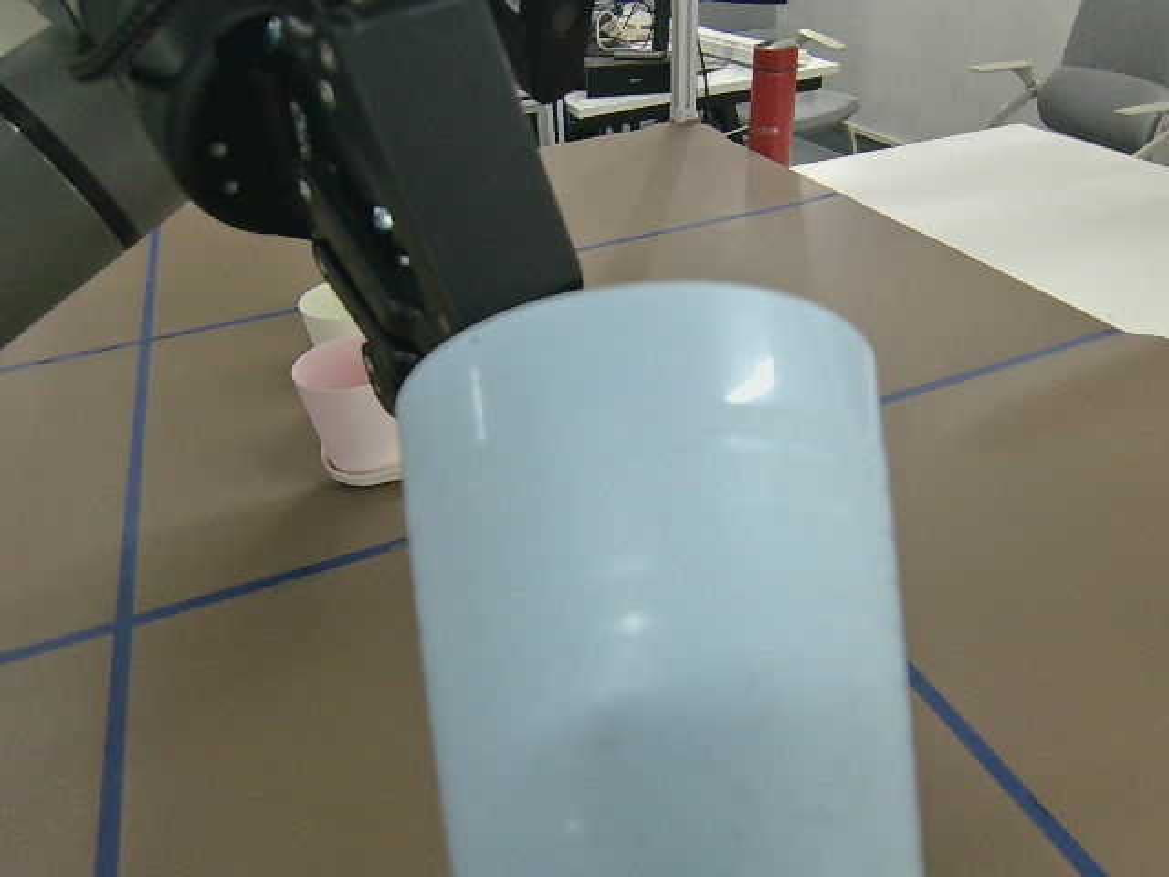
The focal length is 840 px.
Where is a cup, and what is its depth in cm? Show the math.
Location: (355, 428)
Opposite edges: (324, 344), (373, 482)
Apparent size = √((373 − 324)² + (482 − 344)²) = 146 px
Actual size ≈ 10.5 cm
Distance from the camera = focal length × actual size / apparent size = 840 × 10.5 / 146 = 60.4 cm
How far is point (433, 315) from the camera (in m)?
0.187
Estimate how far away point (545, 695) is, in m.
0.123
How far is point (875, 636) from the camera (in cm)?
13.3
